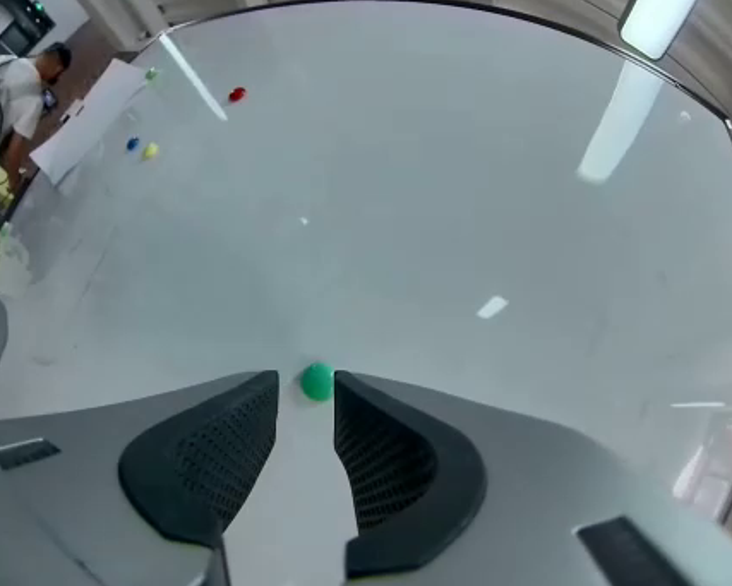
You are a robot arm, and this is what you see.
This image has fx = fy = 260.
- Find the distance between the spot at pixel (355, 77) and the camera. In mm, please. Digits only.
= 187
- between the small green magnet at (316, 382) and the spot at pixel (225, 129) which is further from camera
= spot at pixel (225, 129)
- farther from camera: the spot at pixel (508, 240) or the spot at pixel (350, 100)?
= spot at pixel (350, 100)
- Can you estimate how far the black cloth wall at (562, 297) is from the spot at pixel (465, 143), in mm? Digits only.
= no black cloth wall in view
